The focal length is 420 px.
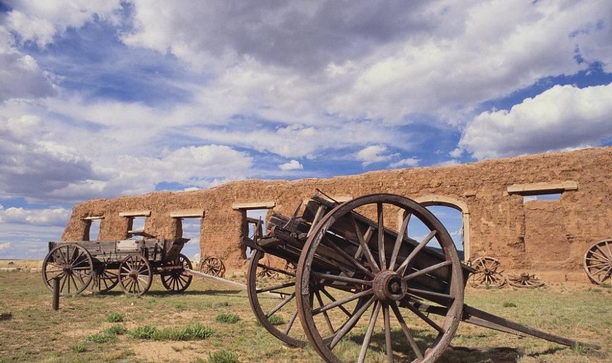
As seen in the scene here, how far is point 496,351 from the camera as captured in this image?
4.84 meters

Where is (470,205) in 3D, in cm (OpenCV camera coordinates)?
(525, 78, 1326)

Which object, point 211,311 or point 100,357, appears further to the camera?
point 211,311

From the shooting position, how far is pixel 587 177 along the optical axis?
11.9m

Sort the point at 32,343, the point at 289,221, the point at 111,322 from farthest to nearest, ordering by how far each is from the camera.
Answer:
1. the point at 111,322
2. the point at 32,343
3. the point at 289,221

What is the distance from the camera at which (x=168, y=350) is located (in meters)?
4.88

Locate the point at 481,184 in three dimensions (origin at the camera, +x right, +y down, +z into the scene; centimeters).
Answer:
(555, 10, 1318)

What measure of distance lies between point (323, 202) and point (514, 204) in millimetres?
10643

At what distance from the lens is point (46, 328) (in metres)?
6.22

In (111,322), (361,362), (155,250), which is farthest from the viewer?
(155,250)

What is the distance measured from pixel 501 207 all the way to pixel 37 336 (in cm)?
1213

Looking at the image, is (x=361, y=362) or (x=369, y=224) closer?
(x=361, y=362)

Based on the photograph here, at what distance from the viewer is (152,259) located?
10.9 meters

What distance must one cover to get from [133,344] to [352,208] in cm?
346

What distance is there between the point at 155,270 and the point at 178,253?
719mm

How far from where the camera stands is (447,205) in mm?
13953

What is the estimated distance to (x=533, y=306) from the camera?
8.45 meters

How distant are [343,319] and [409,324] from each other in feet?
3.70

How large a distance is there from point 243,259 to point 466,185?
28.9 feet

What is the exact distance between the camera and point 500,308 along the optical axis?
8312 mm

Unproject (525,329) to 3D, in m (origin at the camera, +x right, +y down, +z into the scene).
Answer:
(2.31, 1.56, 4.38)

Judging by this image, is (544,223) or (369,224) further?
(544,223)

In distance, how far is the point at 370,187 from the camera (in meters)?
14.7
